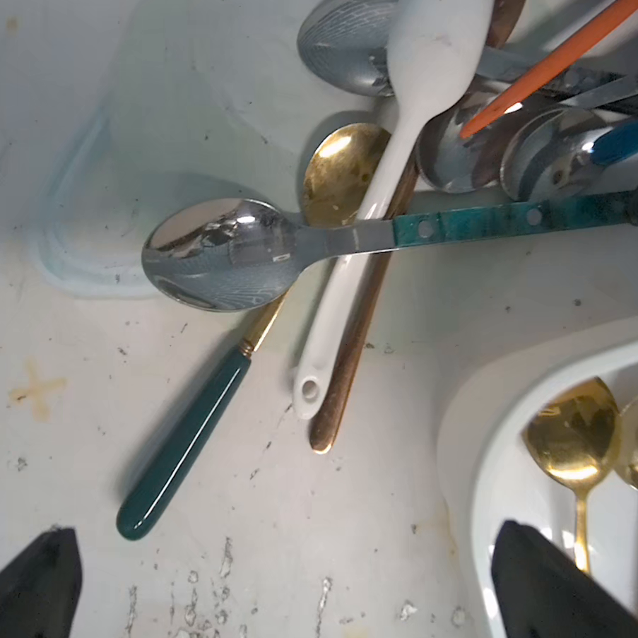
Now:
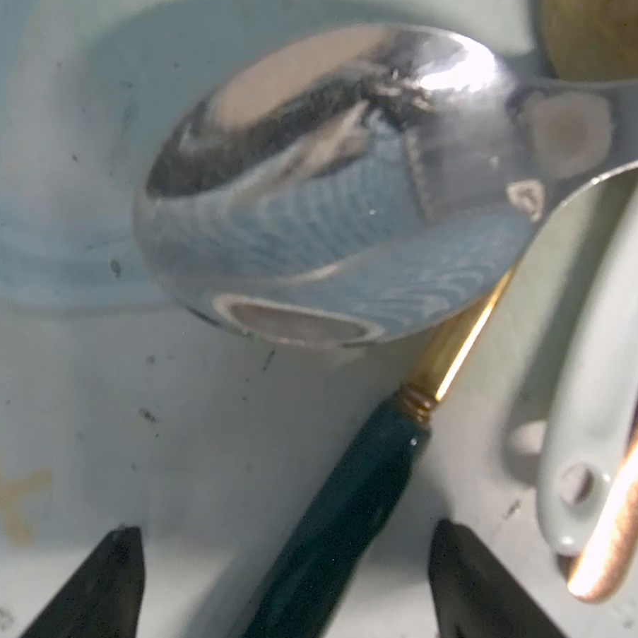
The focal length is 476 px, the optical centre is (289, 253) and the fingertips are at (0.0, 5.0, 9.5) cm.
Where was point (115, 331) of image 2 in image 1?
[112, 308]
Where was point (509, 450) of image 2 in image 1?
[288, 378]
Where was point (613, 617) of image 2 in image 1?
[332, 465]
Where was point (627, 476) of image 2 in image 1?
[334, 391]
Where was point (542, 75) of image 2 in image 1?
[302, 222]
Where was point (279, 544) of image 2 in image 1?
[176, 417]
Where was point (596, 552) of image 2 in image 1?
[321, 427]
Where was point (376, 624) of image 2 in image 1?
[222, 468]
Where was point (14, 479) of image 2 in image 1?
[45, 381]
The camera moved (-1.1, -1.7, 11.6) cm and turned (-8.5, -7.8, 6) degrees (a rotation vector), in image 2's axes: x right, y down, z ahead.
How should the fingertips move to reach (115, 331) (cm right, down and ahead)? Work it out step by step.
Match in image 1: (112, 308)
Lens distortion: small
Without the rotation = (112, 308) rotated by (8.5, 7.8, -6) degrees = (186, 250)
Disparity in y = 250 - 331 = -81 px
Pixels from centre = 250 - 253 = -3 px
Depth = (focal length * move down - pixels from centre * move ahead) / disparity = (476 * (-1.7) - (-3) * 11.6) / (-81) = (-809.2 - (-34.8)) / (-81) = -774.4 / (-81) = 9.6 cm
Right of the camera ≈ -3.5 cm
Down from the camera ≈ 1.4 cm
From the fingertips = (right, down, depth) - fingertips = (-3.5, 1.4, 9.6) - (0.0, 5.0, 9.5) = (-3.5, -3.6, 0.1) cm
Between the fingers? no
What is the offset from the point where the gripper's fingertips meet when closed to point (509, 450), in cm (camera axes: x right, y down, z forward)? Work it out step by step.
Match in image 1: (288, 378)
Lens distortion: small
Without the rotation = (288, 378) rotated by (8.5, 7.8, -6) degrees = (362, 302)
Disparity in y = 302 - 450 = -148 px
Pixels from centre = 302 - 253 = 49 px
Depth = (focal length * move down - pixels from centre * move ahead) / disparity = (476 * (-1.7) - 49 * 11.6) / (-148) = (-809.2 - 568.4) / (-148) = -1377.6 / (-148) = 9.3 cm
Right of the camera ≈ 4.3 cm
Down from the camera ≈ 3.6 cm
From the fingertips = (right, down, depth) - fingertips = (4.3, 3.6, 9.3) - (0.0, 5.0, 9.5) = (4.3, -1.4, -0.2) cm
Between the fingers? maybe
